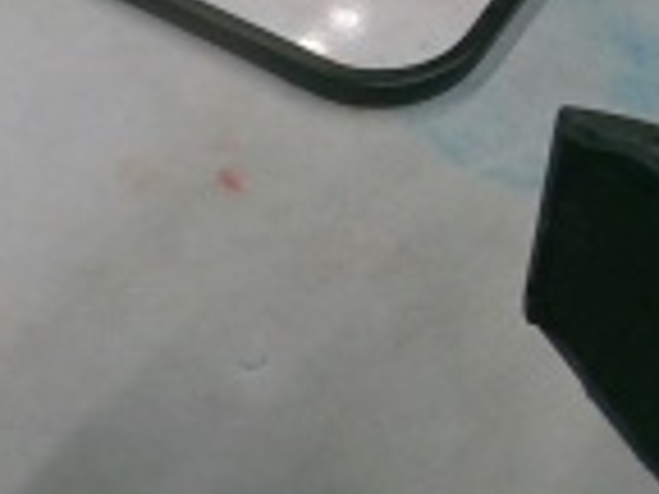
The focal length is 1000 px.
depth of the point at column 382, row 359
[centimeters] 13.3 centimeters.
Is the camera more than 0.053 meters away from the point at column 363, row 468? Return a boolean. True
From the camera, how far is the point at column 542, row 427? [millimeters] 131 millimeters.
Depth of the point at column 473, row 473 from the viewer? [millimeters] 126 millimeters.
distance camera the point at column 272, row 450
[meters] 0.125 meters.
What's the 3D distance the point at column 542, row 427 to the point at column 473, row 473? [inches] 0.4 inches.
